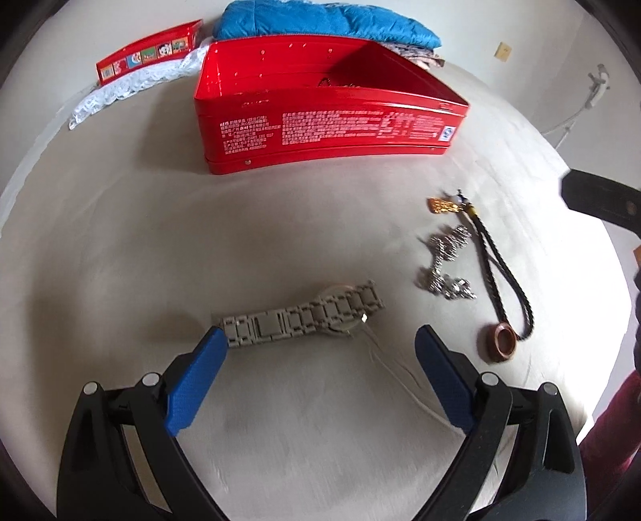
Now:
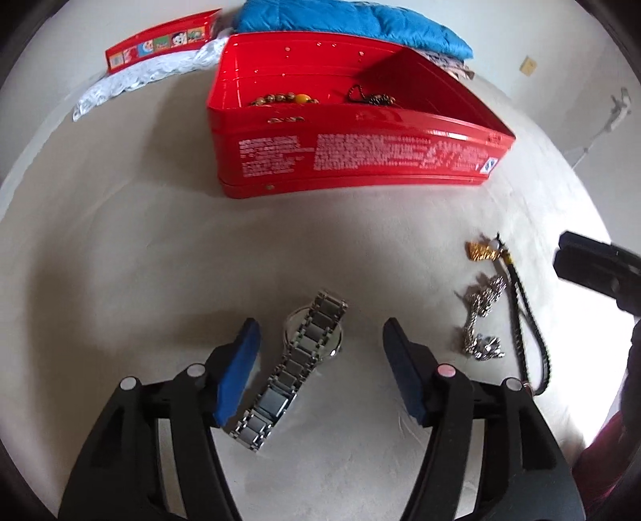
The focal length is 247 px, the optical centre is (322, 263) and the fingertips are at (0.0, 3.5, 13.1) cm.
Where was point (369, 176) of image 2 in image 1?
[331, 148]
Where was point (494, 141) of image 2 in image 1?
[447, 109]
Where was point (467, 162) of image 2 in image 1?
[423, 130]
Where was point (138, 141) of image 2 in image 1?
[134, 140]
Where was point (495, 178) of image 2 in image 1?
[459, 147]
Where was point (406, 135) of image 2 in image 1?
[359, 109]
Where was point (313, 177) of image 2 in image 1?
[282, 151]
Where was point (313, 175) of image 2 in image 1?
[283, 150]
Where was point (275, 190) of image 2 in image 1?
[252, 165]
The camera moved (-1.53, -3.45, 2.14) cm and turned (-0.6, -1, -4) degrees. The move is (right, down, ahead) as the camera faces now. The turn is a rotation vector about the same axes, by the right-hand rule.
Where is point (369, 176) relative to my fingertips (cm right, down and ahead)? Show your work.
Match in image 1: (331, 148)
Lens distortion: too large to triangulate
Estimated depth ≈ 16.7 cm
Right of the camera ≈ 3.4 cm
Down from the camera ≈ -6.2 cm
Offset = (right, down, depth) - fingertips = (3.4, -6.2, 16.7) - (0.0, 3.5, 13.1) = (3.4, -9.7, 3.6) cm
Between the fingers? no
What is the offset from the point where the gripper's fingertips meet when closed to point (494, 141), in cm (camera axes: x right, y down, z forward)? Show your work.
Match in image 1: (447, 109)
Lens distortion: too large to triangulate
Estimated depth ≈ 14.7 cm
Right of the camera ≈ 14.2 cm
Down from the camera ≈ -10.1 cm
Offset = (right, down, depth) - fingertips = (14.2, -10.1, 14.7) - (0.0, 3.5, 13.1) = (14.2, -13.6, 1.6) cm
Between the fingers? no
